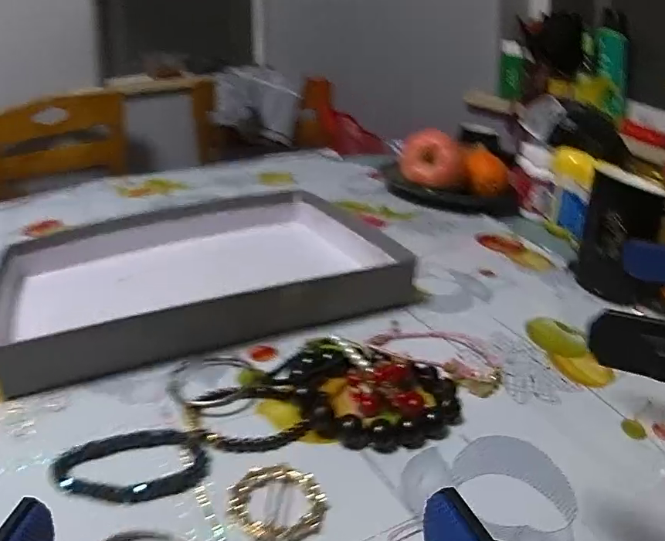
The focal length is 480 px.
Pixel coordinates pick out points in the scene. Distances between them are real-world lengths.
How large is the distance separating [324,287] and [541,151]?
48.0 centimetres

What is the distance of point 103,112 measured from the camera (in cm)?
114.3

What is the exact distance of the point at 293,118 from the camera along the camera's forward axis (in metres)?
1.36

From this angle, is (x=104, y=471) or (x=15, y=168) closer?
(x=104, y=471)

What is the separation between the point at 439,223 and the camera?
0.55 meters

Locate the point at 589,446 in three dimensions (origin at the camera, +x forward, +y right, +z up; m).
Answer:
(0.228, 0.150, -0.088)

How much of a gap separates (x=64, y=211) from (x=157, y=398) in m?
0.43

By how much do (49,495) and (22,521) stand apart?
117 mm

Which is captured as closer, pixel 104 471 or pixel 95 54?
pixel 104 471

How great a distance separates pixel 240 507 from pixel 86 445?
8.6 centimetres

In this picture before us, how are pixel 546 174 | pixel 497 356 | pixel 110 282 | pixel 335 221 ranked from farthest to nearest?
1. pixel 546 174
2. pixel 335 221
3. pixel 110 282
4. pixel 497 356

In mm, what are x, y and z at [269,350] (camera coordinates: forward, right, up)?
(290, -39, -49)

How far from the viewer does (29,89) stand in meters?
1.11

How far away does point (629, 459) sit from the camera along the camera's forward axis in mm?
220

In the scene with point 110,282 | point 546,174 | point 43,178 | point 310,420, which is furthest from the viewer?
point 43,178

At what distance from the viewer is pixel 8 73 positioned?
3.480ft

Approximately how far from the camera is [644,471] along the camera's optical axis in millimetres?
212

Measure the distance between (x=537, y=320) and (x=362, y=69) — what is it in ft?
4.80

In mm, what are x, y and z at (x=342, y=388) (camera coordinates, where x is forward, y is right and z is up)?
(244, 6, -61)

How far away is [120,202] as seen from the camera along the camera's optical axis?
0.58 m

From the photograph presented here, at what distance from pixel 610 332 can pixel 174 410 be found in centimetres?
20.7

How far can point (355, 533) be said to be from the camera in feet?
0.56

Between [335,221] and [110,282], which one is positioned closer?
[110,282]
